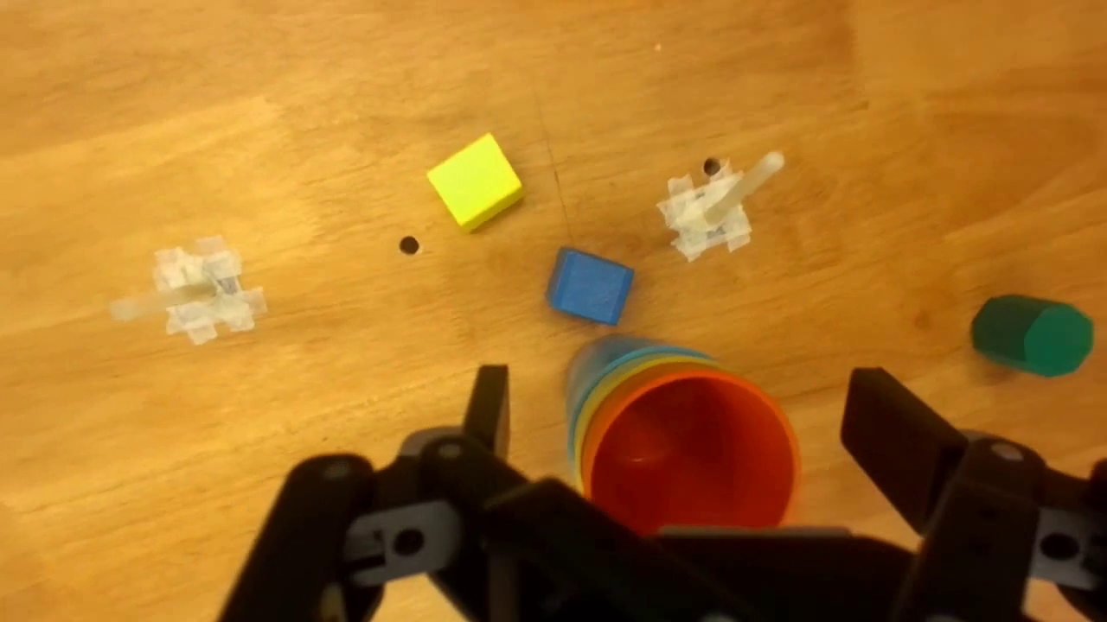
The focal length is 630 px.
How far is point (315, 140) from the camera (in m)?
0.306
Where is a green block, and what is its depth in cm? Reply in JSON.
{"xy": [1032, 331], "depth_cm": 32.8}
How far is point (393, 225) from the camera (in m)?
0.318
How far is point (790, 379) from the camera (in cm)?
35.8
